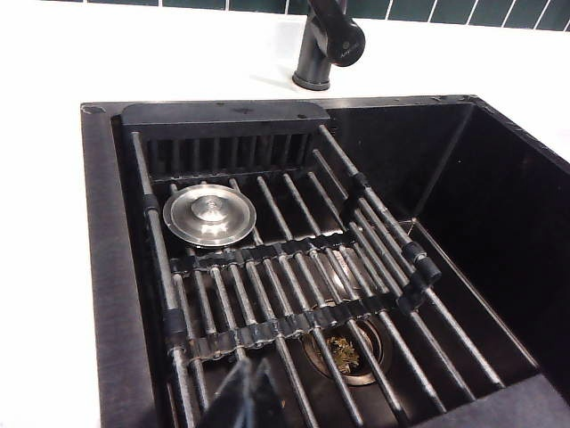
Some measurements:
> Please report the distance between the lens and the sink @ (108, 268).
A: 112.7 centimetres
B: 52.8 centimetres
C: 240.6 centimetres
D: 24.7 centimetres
D
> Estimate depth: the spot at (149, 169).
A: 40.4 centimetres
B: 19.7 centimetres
A
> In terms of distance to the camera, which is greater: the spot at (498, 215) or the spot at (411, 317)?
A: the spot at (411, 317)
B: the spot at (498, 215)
B
